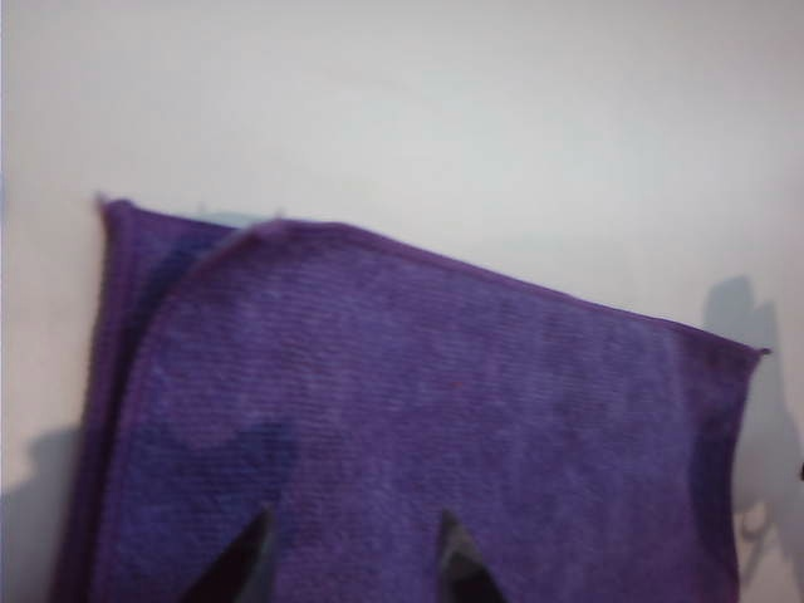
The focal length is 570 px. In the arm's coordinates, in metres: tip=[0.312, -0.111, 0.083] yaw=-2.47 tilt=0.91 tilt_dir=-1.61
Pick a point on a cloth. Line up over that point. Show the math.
Cloth: at (353, 380)
Where the gripper would land: (226, 482)
Gap right in the picture ≈ 0.034 m
Gap up in the picture ≈ 0.025 m
Picture right, in the arm's axes = (cos(yaw), sin(yaw)) = (cos(-2.47), sin(-2.47)) = (-0.783, -0.622)
Picture up, in the arm's axes = (-sin(yaw), cos(yaw)) = (0.622, -0.783)
Move = gap right × picture right + gap up × picture up = 0.034 × (-0.783, -0.622) + 0.025 × (0.622, -0.783) = (-0.011, -0.041) m
Goal = tip + move = (0.312, -0.111) + (-0.011, -0.041) = (0.301, -0.152) m
Distance to move = √((-0.011)² + (-0.041)²) = 0.042 m
Lined up to begin with (within 0.02 m)? 0.042 ≥ 0.02, so no
